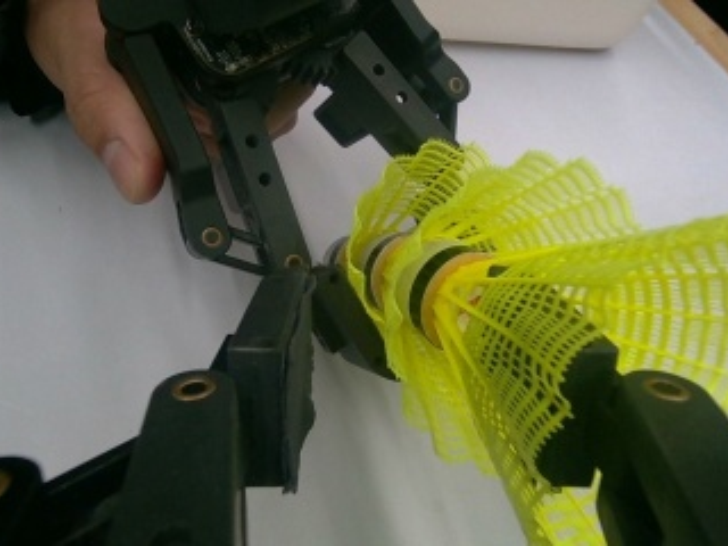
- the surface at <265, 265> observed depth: 13.2 cm
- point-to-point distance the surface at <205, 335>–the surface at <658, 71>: 37.3 cm
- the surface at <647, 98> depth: 34.2 cm
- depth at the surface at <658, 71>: 36.6 cm
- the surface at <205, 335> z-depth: 18.2 cm
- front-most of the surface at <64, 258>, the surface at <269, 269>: the surface at <269, 269>
